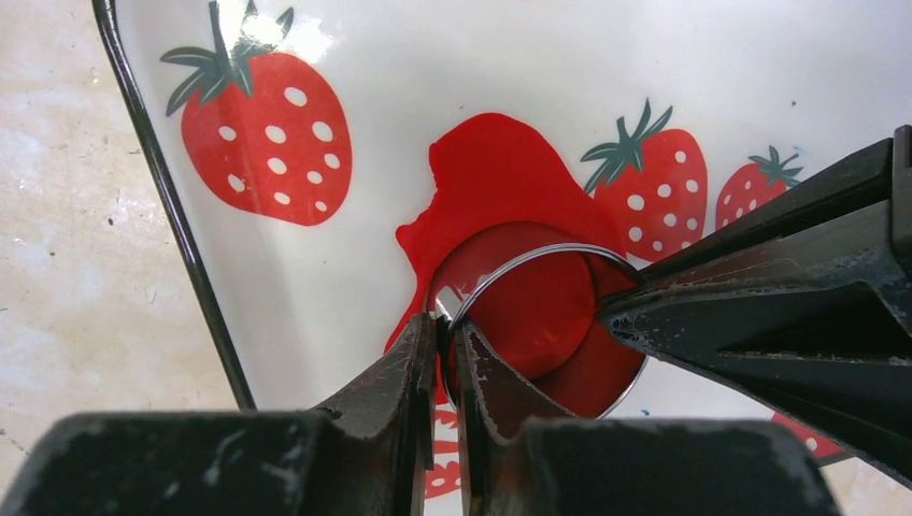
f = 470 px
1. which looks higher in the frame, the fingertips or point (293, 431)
the fingertips
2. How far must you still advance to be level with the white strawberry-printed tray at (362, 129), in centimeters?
4.1 cm
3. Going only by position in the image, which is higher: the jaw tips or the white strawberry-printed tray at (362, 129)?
the white strawberry-printed tray at (362, 129)
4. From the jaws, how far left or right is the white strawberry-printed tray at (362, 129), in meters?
0.024 m to the left
